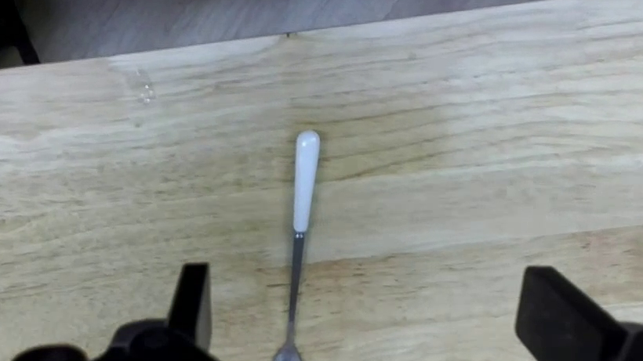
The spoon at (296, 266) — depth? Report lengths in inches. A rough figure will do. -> 14
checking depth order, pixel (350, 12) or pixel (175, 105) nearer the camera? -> pixel (175, 105)
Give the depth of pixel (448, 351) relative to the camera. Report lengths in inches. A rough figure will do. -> 15
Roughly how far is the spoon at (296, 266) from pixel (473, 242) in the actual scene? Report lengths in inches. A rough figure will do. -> 4
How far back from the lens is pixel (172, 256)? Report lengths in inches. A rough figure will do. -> 14
